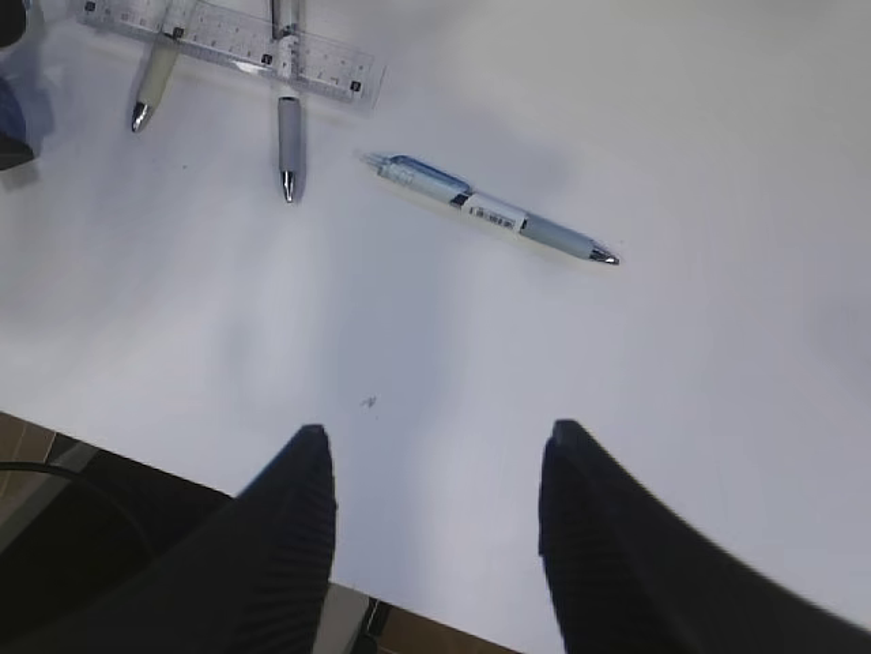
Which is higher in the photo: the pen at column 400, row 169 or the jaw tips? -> The pen at column 400, row 169 is higher in the photo.
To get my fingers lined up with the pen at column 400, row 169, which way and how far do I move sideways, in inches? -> From here, 0.5 in to the left.
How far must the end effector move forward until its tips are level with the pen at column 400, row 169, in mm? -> It's 256 mm.
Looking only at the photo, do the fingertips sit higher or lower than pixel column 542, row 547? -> In the photo, the fingertips appear higher than pixel column 542, row 547.
